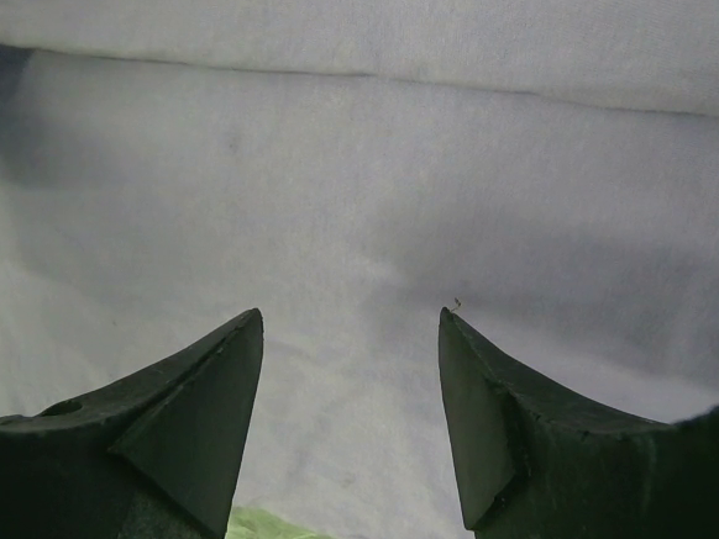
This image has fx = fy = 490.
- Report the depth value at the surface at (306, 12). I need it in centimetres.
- About 16.1 centimetres.
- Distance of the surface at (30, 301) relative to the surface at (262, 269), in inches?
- About 6.7 inches.
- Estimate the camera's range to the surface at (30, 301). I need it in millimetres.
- About 282 millimetres.
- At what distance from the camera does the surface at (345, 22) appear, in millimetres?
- About 157 millimetres.
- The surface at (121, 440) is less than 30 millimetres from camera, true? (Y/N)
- N.
